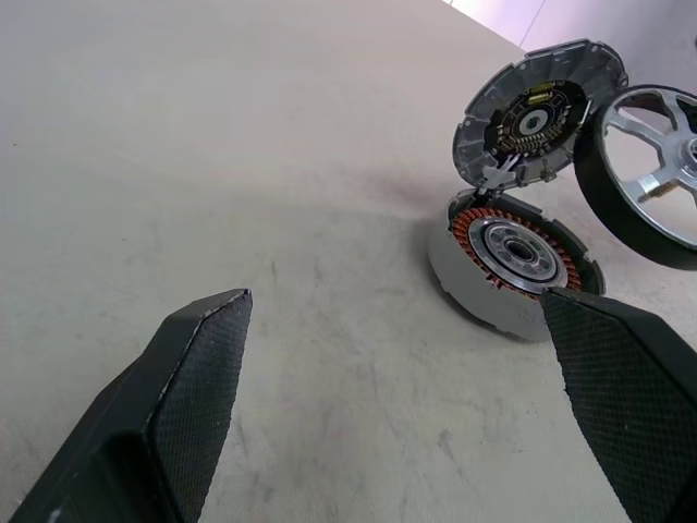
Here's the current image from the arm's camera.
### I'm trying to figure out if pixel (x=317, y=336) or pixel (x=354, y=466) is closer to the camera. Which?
Pixel (x=354, y=466), by the look of it.

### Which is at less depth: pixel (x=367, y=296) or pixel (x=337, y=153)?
Closer: pixel (x=367, y=296)

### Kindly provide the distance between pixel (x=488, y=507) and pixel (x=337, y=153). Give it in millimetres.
The distance is about 209 millimetres.

